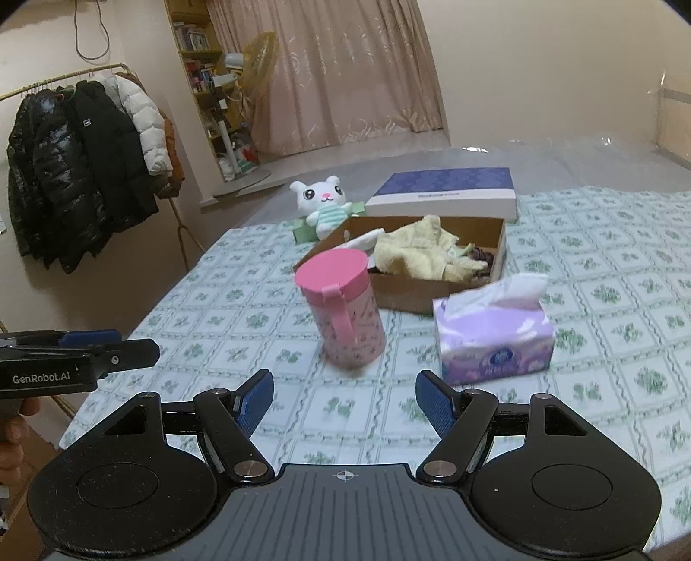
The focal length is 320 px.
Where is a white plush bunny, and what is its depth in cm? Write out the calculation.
Position in the image: (324, 207)
Opposite edges: (301, 213), (342, 192)
Span in the image = sqrt((342 - 301)^2 + (213 - 192)^2) = 46 px
Physical span ≈ 11.2 cm
Distance from the camera = focal length * physical span / span in the image = 320 * 11.2 / 46 = 77.9 cm
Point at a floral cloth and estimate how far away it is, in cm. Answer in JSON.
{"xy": [613, 254], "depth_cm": 44.0}
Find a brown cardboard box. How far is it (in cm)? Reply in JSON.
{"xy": [394, 291], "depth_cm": 47.8}
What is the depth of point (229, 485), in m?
0.054
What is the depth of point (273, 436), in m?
0.364
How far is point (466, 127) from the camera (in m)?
1.266
